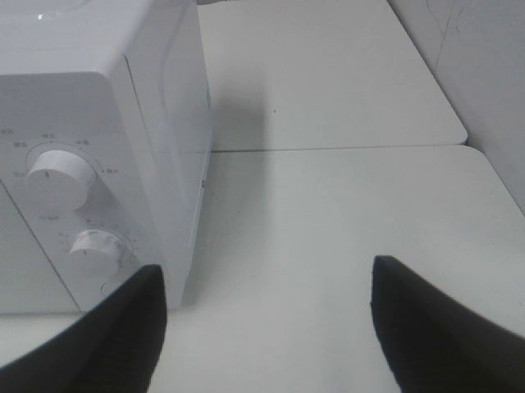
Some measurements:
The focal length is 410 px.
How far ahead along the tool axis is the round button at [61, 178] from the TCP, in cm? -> 13.0 centimetres
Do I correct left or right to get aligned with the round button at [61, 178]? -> left
